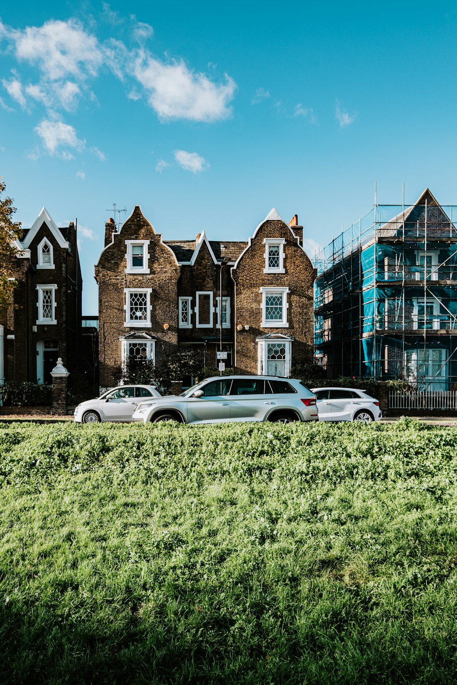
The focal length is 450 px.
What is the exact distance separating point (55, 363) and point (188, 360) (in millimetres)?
9702

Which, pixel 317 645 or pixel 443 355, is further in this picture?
pixel 443 355

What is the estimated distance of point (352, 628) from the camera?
3320 mm

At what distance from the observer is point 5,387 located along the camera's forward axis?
22.2 meters

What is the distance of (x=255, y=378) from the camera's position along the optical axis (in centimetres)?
1238

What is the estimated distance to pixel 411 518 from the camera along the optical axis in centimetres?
533

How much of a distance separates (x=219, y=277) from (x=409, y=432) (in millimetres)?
21544

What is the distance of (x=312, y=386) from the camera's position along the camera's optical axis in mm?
22312

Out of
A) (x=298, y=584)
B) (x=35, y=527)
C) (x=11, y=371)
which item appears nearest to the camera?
(x=298, y=584)

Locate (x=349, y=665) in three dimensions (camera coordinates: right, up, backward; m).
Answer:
(0.78, -2.08, -2.92)

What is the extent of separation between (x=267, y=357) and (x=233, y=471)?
2016 cm

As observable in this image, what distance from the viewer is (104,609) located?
11.5 ft

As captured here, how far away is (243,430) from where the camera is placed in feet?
29.2

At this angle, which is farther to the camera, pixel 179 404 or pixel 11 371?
pixel 11 371

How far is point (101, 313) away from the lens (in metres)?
27.5

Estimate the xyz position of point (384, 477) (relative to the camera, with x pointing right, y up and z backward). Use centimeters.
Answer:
(248, -216, -722)

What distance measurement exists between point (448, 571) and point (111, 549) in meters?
3.22

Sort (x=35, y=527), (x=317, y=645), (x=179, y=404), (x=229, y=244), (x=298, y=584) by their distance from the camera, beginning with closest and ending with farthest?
1. (x=317, y=645)
2. (x=298, y=584)
3. (x=35, y=527)
4. (x=179, y=404)
5. (x=229, y=244)

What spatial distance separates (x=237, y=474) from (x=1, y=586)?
153 inches

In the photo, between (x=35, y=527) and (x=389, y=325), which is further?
(x=389, y=325)

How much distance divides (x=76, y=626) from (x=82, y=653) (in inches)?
12.1

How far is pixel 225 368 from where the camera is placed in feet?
90.7

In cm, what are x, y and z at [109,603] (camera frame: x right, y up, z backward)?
(-96, -210, -364)
